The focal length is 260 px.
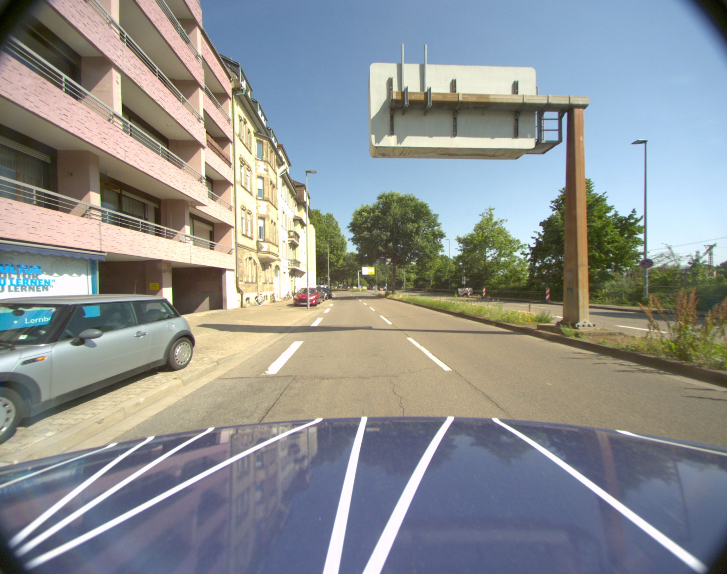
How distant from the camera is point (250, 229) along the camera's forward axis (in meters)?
19.8

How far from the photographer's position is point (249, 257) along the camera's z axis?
1915 centimetres

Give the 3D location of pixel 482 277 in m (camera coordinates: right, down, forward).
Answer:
(18.55, -1.95, 40.27)

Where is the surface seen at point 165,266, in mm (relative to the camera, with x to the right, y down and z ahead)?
(-9383, -1078, 11987)

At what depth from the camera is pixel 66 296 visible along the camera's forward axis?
23.6 feet

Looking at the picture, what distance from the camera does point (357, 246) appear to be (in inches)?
1397

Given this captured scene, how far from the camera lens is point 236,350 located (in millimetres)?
7174

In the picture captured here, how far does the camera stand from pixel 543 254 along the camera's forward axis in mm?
24029

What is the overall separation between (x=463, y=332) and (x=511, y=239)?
1350 inches

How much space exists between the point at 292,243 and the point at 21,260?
2838 centimetres

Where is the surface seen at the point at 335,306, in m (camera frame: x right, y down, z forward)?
(-2.68, 1.48, 22.82)

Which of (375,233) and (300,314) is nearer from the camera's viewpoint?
(300,314)

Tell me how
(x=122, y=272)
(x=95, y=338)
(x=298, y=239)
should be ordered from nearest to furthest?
(x=95, y=338) → (x=122, y=272) → (x=298, y=239)

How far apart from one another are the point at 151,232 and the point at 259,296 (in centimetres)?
1125

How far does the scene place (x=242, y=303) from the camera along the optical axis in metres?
17.4

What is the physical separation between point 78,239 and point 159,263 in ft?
15.3

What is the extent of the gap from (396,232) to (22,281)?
28.6 m

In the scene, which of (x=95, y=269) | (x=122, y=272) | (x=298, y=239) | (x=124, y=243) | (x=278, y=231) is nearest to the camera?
(x=95, y=269)

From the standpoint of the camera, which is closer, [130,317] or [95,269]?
[130,317]

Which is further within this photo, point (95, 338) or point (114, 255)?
point (114, 255)

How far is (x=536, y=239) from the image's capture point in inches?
903

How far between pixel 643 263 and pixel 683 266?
210cm

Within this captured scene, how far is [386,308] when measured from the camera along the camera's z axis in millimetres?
18206
